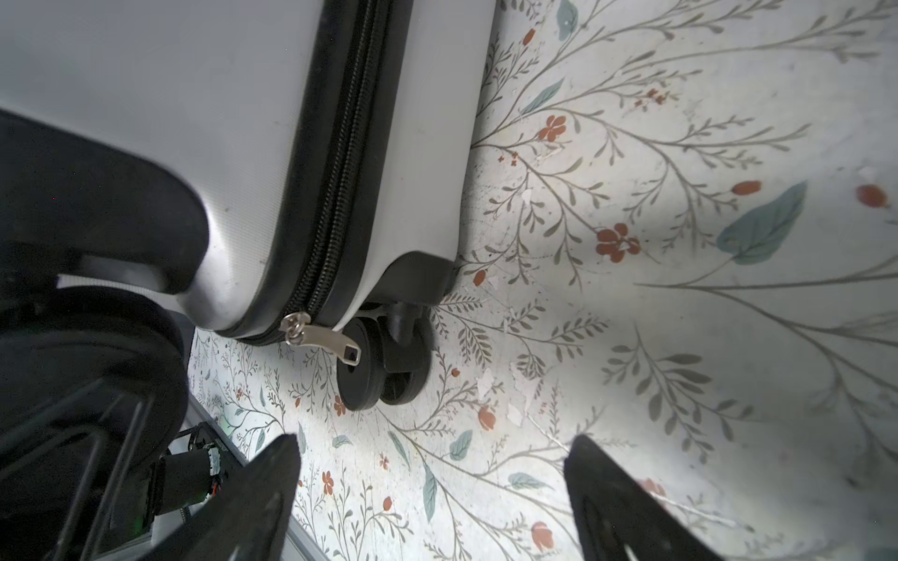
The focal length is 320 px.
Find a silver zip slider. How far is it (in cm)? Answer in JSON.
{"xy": [300, 334], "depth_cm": 13.2}
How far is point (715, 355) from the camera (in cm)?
12.6
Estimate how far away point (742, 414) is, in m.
0.119
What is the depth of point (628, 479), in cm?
7.4
